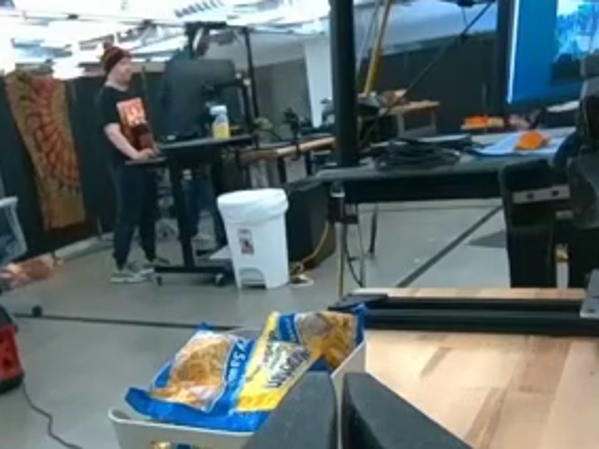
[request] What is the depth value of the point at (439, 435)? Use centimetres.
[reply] It's about 8.0 centimetres away.
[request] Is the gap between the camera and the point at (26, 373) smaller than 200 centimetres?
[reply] no
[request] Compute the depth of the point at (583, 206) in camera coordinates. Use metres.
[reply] Around 0.557 metres.
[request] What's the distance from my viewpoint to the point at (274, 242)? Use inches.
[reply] 167.5 inches from the camera.
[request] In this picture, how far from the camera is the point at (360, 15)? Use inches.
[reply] Depth: 51.8 inches.
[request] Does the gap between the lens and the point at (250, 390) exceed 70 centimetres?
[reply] no
